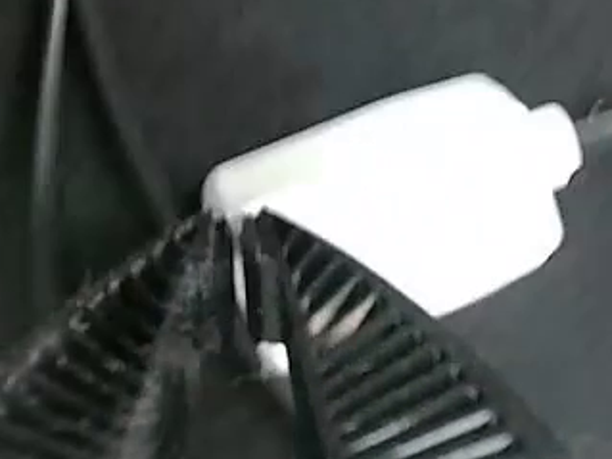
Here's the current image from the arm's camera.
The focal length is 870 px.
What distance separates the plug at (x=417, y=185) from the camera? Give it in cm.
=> Its depth is about 14.2 centimeters.
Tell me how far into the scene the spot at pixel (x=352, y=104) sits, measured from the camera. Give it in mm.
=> Looks like 143 millimeters.
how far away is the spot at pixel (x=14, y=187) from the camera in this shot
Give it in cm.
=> Roughly 12.6 centimeters from the viewpoint.
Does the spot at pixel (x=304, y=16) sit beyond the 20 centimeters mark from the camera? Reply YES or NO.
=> NO.
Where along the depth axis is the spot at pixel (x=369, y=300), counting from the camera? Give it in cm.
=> Roughly 11.2 centimeters from the viewpoint.
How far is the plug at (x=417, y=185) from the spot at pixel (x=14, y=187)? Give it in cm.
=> About 6.3 centimeters apart.
